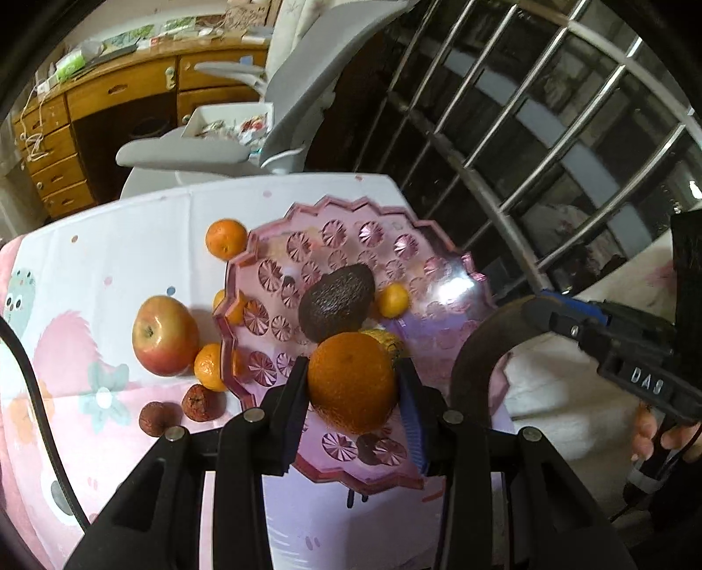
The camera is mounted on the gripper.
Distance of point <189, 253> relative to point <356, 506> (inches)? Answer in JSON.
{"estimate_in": 12.4}
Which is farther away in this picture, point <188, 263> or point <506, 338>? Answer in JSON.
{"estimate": "point <188, 263>"}
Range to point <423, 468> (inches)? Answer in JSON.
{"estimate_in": 2.6}
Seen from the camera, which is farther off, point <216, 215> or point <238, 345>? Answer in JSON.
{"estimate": "point <216, 215>"}
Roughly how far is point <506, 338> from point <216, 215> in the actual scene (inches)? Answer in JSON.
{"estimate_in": 13.0}
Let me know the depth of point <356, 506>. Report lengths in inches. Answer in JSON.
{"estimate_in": 7.8}
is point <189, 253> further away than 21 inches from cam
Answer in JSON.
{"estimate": false}
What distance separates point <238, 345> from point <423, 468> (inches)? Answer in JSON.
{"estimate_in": 6.0}
